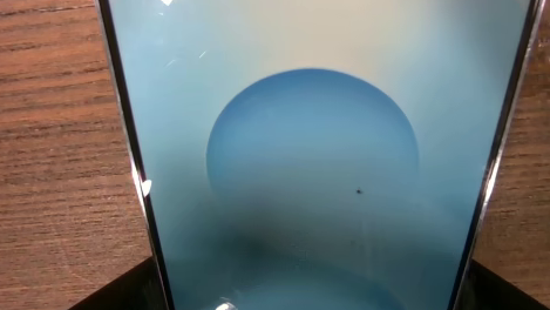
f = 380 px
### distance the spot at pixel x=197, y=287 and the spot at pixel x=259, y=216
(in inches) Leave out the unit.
1

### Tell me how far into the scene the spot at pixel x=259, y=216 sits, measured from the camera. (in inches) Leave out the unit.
3

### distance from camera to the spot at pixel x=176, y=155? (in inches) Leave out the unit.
3

